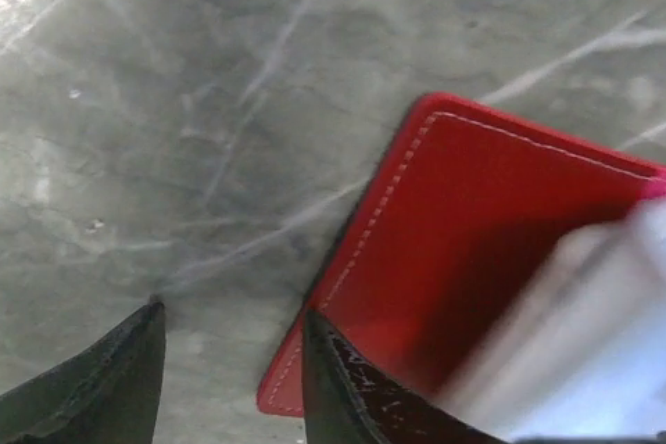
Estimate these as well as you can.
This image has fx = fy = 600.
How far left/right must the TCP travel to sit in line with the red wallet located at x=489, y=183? 59 mm to the right
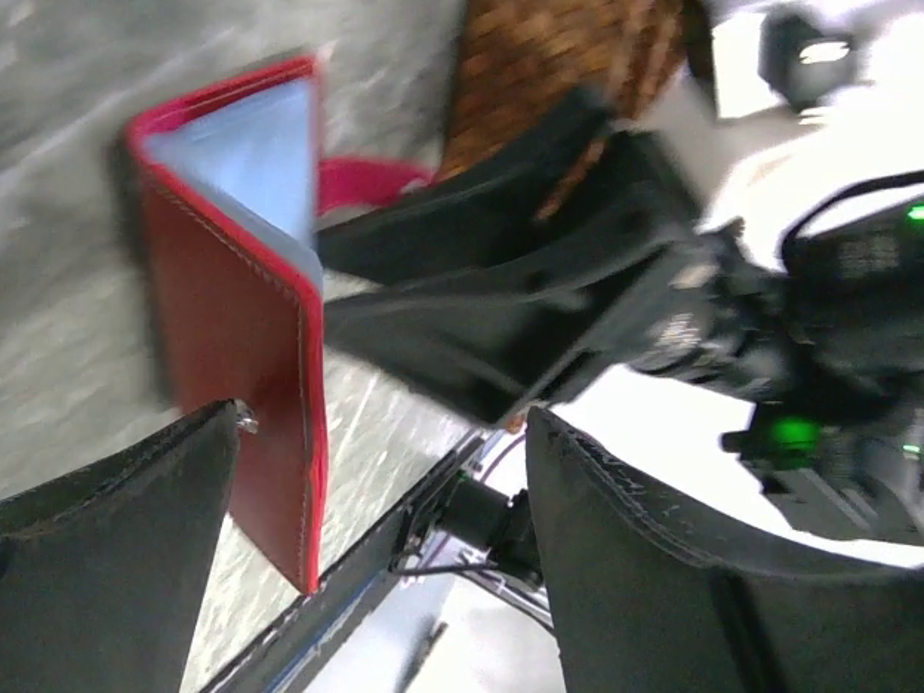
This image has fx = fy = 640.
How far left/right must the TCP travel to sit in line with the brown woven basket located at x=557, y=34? 71 mm to the right
